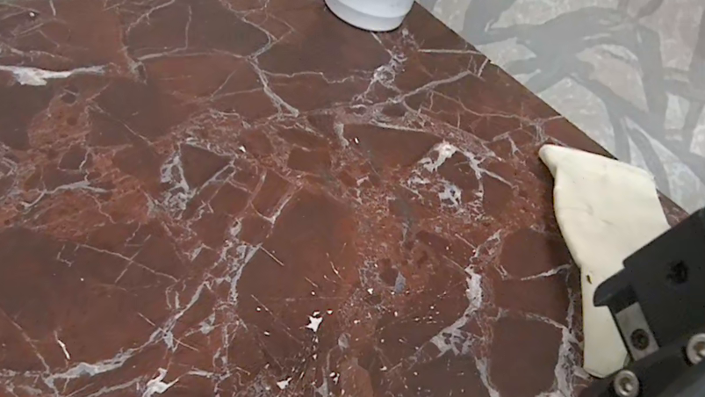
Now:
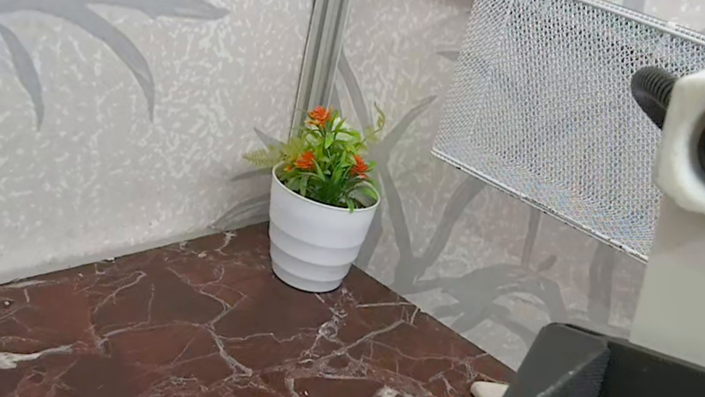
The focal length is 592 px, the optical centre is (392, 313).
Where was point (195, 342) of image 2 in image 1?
[236, 74]
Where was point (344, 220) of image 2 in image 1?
out of view
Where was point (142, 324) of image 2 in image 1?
[179, 50]
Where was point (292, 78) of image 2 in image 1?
out of view
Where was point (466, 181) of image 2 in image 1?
out of view
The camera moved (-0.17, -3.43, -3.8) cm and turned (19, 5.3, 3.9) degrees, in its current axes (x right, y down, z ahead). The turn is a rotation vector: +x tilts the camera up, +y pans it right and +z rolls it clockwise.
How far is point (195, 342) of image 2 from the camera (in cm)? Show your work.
Match in image 1: (236, 74)
Lens distortion: small, but non-square pixels can throw off triangulation
Depth by eye ≈ 58.7 cm
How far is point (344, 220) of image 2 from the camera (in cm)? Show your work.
Match in image 1: out of view, so can't triangulate
Depth by eye ≈ 67.0 cm
